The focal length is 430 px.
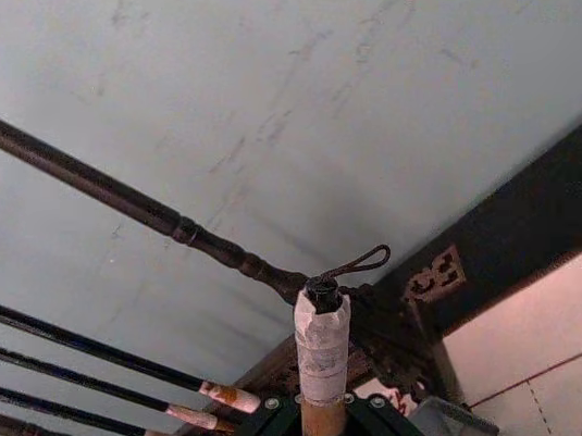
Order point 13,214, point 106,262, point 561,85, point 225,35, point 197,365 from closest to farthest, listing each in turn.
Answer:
point 225,35 → point 561,85 → point 13,214 → point 106,262 → point 197,365

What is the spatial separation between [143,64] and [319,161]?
138 mm

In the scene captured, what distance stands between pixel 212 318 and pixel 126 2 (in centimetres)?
30.6

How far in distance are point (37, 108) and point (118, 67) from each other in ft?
0.22

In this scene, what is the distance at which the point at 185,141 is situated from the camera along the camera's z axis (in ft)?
1.03

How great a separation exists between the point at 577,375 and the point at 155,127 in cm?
30.1

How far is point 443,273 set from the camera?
0.33 metres

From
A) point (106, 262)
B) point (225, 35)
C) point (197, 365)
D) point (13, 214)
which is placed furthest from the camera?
point (197, 365)

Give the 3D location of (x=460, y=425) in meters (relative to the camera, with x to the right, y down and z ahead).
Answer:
(0.087, 0.107, 0.217)

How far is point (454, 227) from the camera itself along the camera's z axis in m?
0.35

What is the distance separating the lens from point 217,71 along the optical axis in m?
0.28

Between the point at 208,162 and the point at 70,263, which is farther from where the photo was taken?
the point at 70,263

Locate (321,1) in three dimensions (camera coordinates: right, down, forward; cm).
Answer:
(1.8, -12.9, 25.2)

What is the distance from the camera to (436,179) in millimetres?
336

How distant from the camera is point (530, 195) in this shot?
0.30 meters

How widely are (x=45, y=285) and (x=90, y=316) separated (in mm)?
58

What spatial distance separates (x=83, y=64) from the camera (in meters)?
0.28

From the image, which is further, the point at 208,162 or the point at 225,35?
the point at 208,162

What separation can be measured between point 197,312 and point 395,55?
312 millimetres

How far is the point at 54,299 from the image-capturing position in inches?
16.94

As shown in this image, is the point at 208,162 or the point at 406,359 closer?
the point at 406,359

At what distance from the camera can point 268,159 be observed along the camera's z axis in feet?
1.06

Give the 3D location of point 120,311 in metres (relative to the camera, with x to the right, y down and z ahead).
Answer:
(-0.175, 0.096, 0.443)
